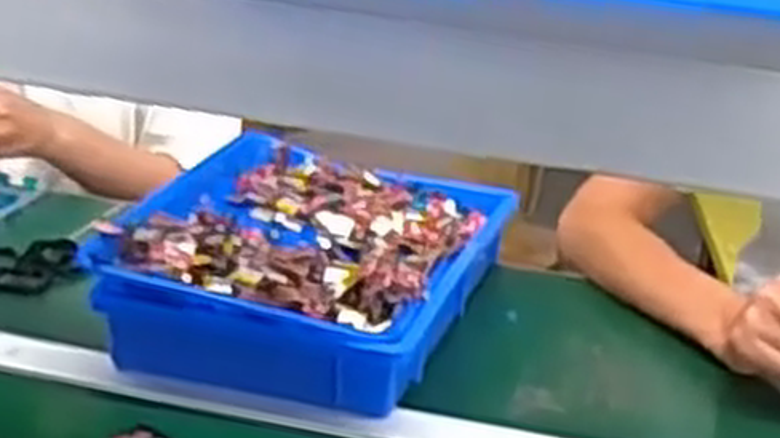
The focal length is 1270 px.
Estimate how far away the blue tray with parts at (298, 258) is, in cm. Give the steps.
Endpoints: (94, 232), (460, 316)
Actual size ≈ 31.8 cm
Size in pixels = √((460 - 94)² + (316 - 232)²) = 376 px
Distance from the camera = focal length · actual size / size in pixels = 1270 · 31.8 / 376 = 107.4 cm
